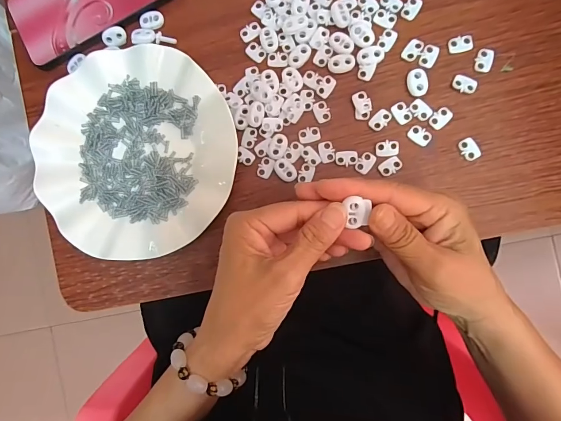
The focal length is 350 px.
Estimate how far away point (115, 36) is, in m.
0.329
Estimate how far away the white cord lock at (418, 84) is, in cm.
30.2
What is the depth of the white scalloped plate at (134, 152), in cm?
32.5
